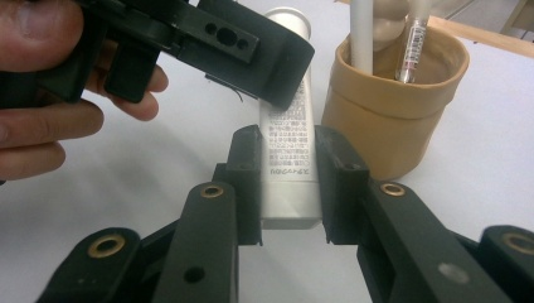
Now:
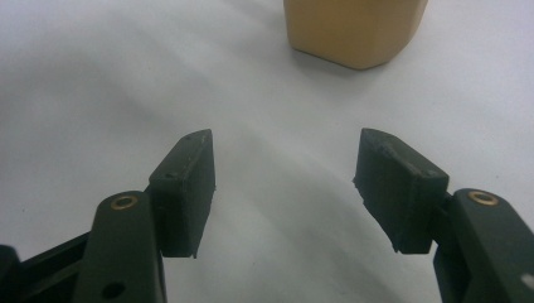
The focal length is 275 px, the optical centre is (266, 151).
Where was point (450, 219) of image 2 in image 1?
on the gripper
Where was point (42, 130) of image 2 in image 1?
[107, 205]
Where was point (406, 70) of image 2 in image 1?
[416, 184]
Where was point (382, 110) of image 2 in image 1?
hidden
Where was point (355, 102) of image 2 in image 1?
hidden
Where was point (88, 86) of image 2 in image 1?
[151, 171]
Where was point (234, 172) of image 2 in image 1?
[275, 261]
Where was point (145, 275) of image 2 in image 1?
on the gripper
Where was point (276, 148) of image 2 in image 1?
[311, 242]
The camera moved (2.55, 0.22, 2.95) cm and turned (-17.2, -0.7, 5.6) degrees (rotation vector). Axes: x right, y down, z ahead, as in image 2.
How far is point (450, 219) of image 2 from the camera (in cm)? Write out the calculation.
Same point in image 1: it moves with the camera, so can't triangulate
Estimated depth ≈ 6.6 cm
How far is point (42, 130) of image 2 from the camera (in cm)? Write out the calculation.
Same point in image 1: (107, 205)
Lens distortion: small
Corrected for the turn = (107, 205) rotated by (17.2, 0.7, -5.6) degrees = (117, 136)
Shift in x = 117 - 42 = 75 px
Pixels from centre = 117 - 266 = -149 px
Depth = (focal length · move right - pixels from centre · move ahead) / shift = (275 · 2.55 - (-149) · 2.95) / 75 = (701.25 - (-439.55)) / 75 = 1140.8 / 75 = 15.2 cm
